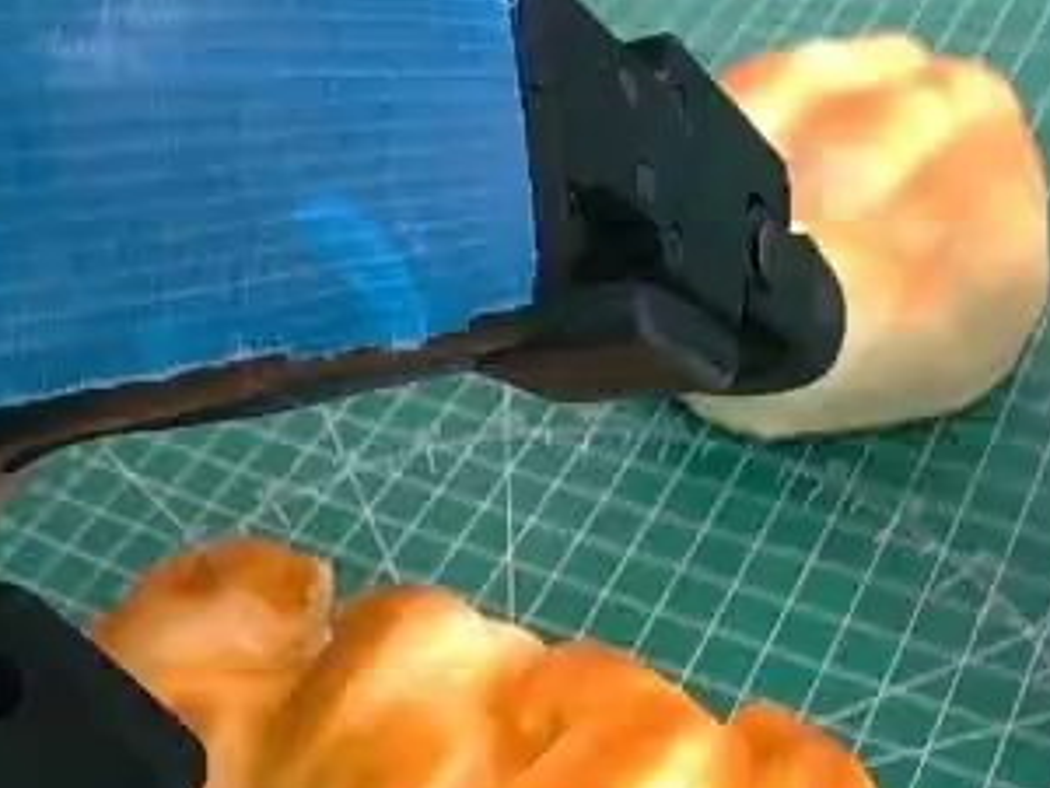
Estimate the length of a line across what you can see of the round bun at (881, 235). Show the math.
True size ≈ 7.3 cm
Endpoints: (858, 429), (905, 33)
Size in the image = √((905 - 858)² + (429 - 33)²) = 399 px
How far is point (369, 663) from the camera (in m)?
0.168
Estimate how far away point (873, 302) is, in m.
0.223
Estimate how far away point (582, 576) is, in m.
0.234
